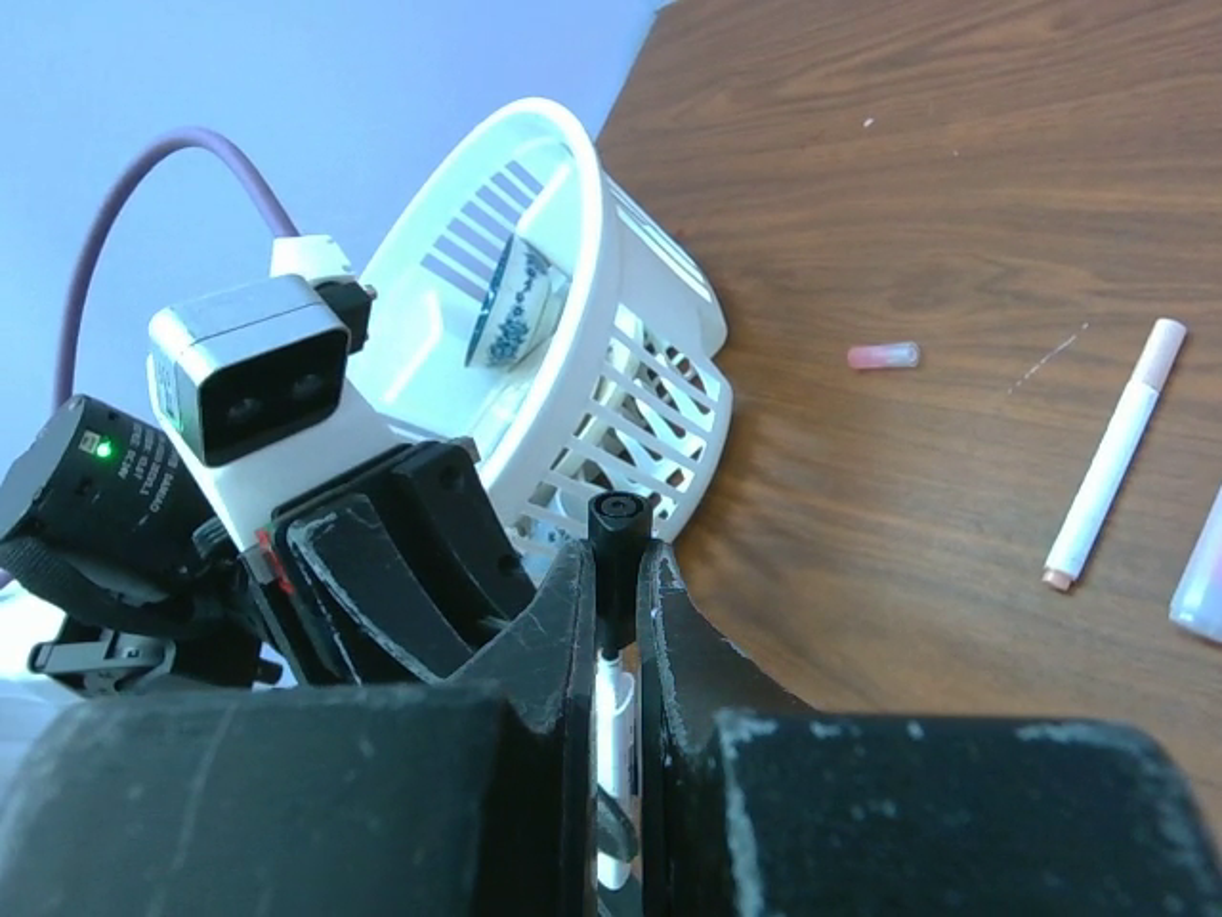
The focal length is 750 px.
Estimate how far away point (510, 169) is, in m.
0.627
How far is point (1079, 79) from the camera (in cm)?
40.0
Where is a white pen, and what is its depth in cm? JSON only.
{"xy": [1089, 511], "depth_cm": 31.0}
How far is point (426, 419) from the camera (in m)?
0.697
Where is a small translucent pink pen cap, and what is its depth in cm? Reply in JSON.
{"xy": [902, 354], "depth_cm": 40.8}
